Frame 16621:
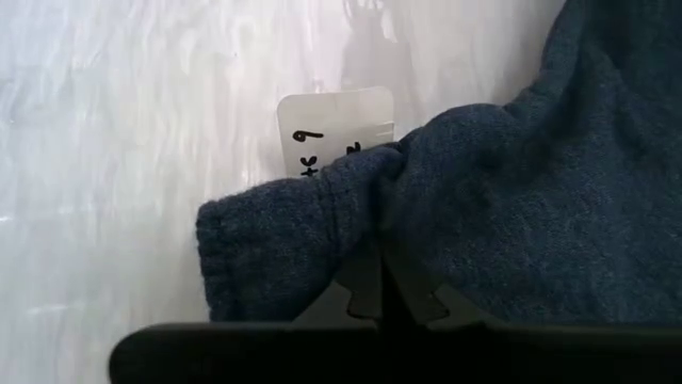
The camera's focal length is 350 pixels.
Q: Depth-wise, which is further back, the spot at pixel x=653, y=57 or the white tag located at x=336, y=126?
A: the spot at pixel x=653, y=57
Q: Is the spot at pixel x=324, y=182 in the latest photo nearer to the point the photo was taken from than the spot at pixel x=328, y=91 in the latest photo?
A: yep
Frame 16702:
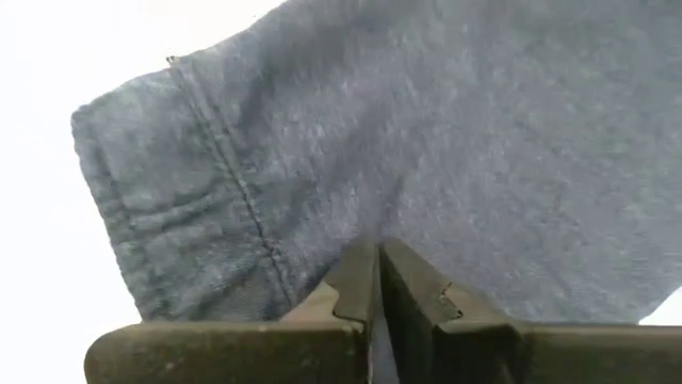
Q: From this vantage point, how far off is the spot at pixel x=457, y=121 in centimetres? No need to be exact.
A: 13 centimetres
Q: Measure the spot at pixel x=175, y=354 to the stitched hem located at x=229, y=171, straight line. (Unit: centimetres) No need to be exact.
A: 7 centimetres
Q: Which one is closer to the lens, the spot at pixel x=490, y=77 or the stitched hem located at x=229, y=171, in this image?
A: the stitched hem located at x=229, y=171
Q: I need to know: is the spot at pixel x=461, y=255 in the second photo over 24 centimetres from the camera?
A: nope
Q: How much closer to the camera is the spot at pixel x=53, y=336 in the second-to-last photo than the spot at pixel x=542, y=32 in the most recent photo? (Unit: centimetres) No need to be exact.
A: 5 centimetres
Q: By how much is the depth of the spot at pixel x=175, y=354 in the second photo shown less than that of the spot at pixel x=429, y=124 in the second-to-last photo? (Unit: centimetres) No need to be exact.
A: 8 centimetres
